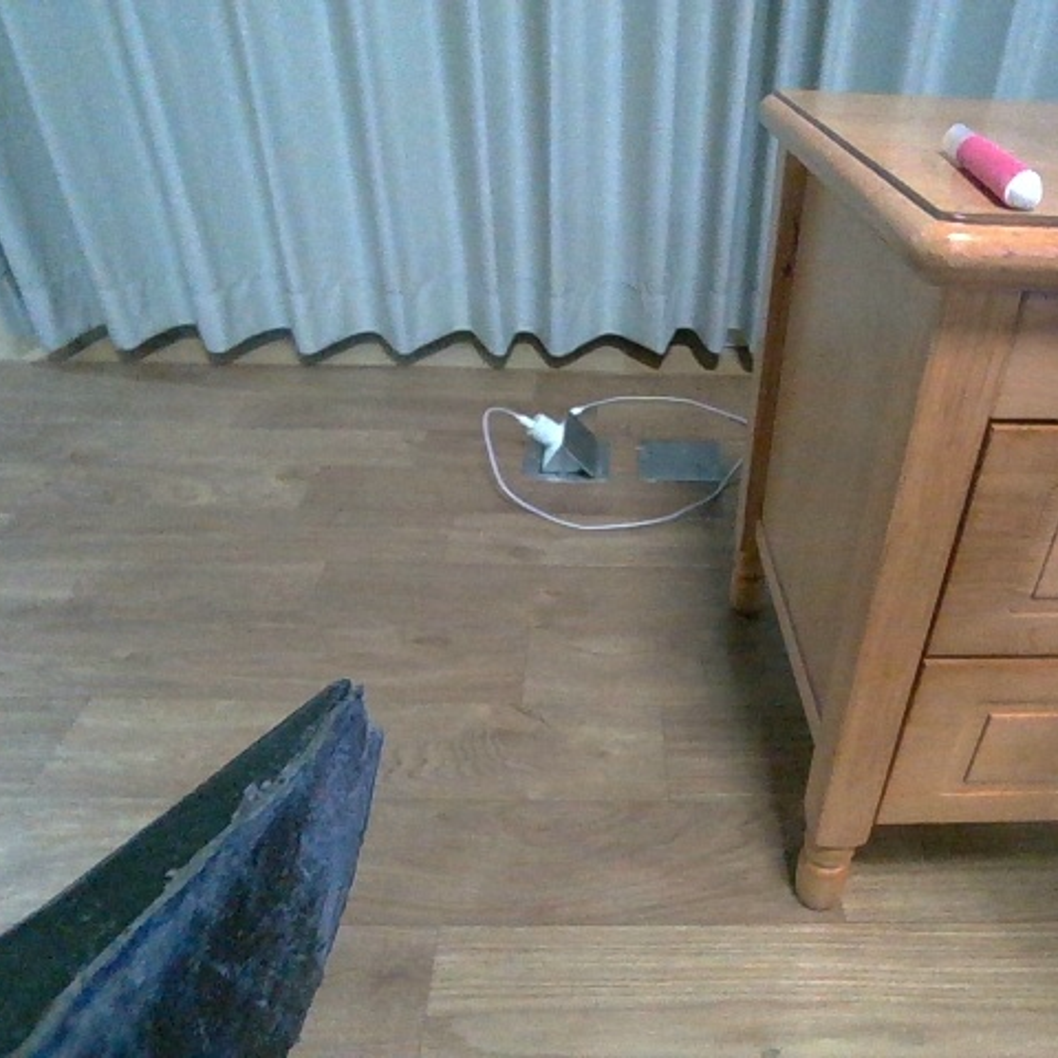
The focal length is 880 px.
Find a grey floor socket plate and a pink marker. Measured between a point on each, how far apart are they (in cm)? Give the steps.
Grey floor socket plate: at (666, 461), depth: about 124.2 cm
Pink marker: at (995, 166), depth: about 38.5 cm
Gap in the image plane: about 12.8 cm
Depth gap = 124.2 - 38.5 = 85.7 cm
Straight-line distance = sqrt(gap in the image plane^2 + depth gap^2) = sqrt(12.8^2 + 85.7^2) = 86.7 cm
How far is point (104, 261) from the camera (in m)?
1.336
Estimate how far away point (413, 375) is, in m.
1.451
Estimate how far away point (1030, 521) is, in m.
0.448
